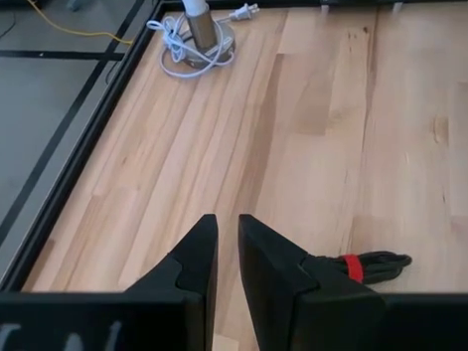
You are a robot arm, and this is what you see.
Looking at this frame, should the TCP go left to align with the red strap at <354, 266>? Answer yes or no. no
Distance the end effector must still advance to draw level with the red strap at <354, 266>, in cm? 16.3 cm
